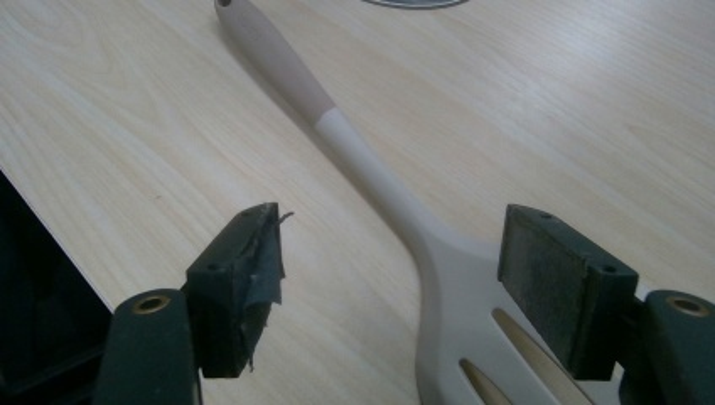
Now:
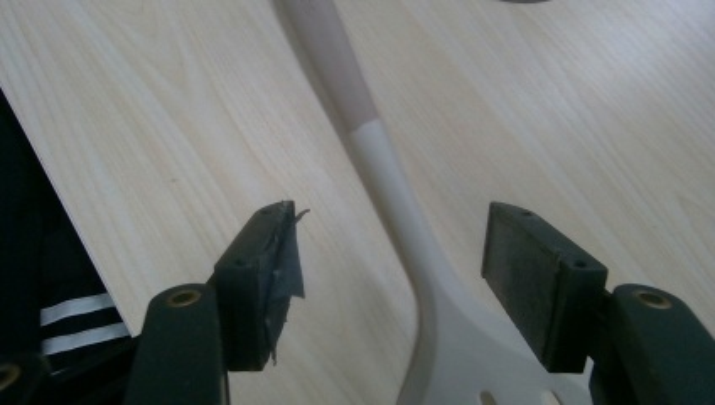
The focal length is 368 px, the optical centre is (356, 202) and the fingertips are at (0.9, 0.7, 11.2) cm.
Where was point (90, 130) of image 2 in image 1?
[74, 170]
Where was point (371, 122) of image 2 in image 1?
[329, 111]
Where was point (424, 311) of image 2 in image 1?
[425, 285]
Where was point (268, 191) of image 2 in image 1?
[251, 190]
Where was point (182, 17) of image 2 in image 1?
[148, 69]
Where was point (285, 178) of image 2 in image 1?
[264, 175]
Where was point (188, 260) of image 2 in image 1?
[182, 263]
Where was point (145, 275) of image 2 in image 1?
[142, 284]
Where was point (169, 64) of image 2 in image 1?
[140, 106]
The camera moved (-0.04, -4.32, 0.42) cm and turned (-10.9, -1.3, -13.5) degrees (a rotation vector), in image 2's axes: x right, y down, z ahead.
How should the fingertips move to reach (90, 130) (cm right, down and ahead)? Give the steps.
Match in image 1: (74, 170)
Lens distortion: small
With the camera's turn undone = (74, 170) rotated by (10.9, 1.3, 13.5) degrees = (97, 32)
Parallax in y = 32 - 130 = -98 px
Pixels from centre = 32 - 202 = -170 px
Depth = (focal length × move down - pixels from centre × move ahead) / parallax = (368 × (-4.32) - (-170) × 0.42) / (-98) = (-1589.76 - (-71.4)) / (-98) = -1518.36 / (-98) = 15.5 cm
Right of the camera ≈ -11.4 cm
Down from the camera ≈ -3.0 cm
Offset = (right, down, depth) - fingertips = (-11.4, -3.0, 15.5) - (0.9, 0.7, 11.2) = (-12.3, -3.7, 4.3) cm
Between the fingers? no
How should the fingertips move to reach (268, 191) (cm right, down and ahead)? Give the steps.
Match in image 1: (251, 190)
Lens distortion: small
With the camera's turn undone = (251, 190) rotated by (10.9, 1.3, 13.5) degrees = (271, 95)
Parallax in y = 95 - 191 = -96 px
Pixels from centre = 95 - 202 = -107 px
Depth = (focal length × move down - pixels from centre × move ahead) / parallax = (368 × (-4.32) - (-107) × 0.42) / (-96) = (-1589.76 - (-44.94)) / (-96) = -1544.82 / (-96) = 16.1 cm
Right of the camera = (x - centre x) × depth / focal length = (268 - 356) × 16.1 / 368 = -3.9 cm
Down from the camera = (y - centre y) × depth / focal length = (191 - 202) × 16.1 / 368 = -0.5 cm
Offset = (right, down, depth) - fingertips = (-3.9, -0.5, 16.1) - (0.9, 0.7, 11.2) = (-4.8, -1.2, 4.9) cm
Between the fingers? no
